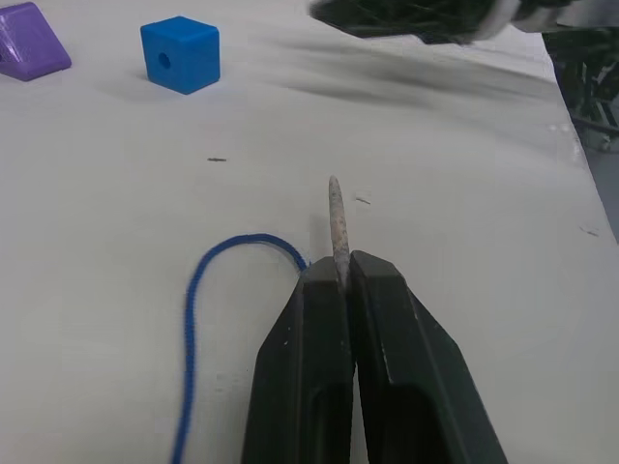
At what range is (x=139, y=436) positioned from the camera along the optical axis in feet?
0.278

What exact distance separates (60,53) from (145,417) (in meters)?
0.209

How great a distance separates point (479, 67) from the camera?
30.8 centimetres

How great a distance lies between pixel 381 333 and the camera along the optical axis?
0.065m

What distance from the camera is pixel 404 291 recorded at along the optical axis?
73 mm

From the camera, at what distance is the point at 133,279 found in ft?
0.377

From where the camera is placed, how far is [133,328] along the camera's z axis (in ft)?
0.340

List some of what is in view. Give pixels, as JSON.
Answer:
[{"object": "thin dark blue lace", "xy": [190, 320]}]

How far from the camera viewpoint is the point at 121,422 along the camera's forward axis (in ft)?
0.283

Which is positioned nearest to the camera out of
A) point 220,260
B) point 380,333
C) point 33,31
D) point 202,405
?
point 380,333

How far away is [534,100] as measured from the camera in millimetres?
270

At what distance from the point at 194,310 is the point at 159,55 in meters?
0.153

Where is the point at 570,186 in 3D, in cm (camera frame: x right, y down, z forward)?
(13.0, -2.2, 18.7)

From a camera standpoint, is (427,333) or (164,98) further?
(164,98)

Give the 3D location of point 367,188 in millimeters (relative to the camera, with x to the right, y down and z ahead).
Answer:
(24, -17, 160)

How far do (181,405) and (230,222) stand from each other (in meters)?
0.064

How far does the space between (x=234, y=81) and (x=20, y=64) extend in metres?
0.109

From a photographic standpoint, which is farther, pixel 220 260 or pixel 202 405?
pixel 220 260
